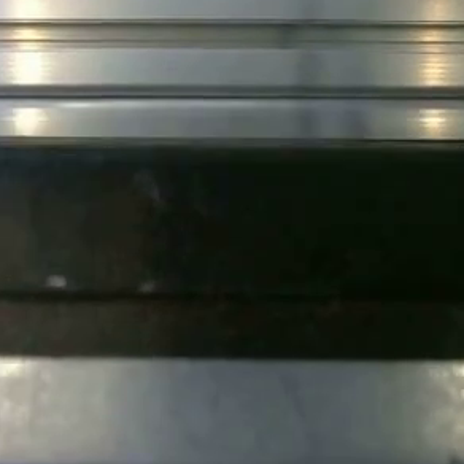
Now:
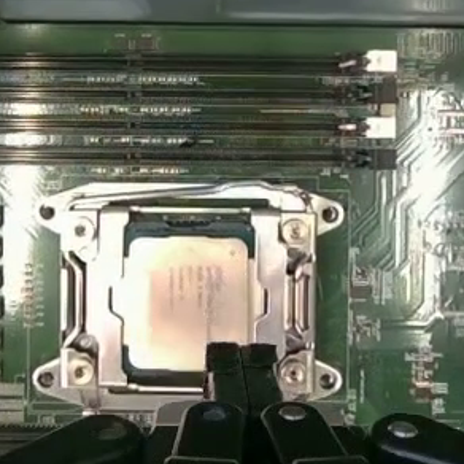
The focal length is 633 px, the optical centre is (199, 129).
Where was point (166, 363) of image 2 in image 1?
out of view
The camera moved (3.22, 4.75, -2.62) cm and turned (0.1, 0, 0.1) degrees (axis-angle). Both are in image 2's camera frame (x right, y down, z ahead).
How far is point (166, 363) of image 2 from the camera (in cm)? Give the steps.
In image 1: out of view, so can't triangulate
Depth by eye: about 20.2 cm
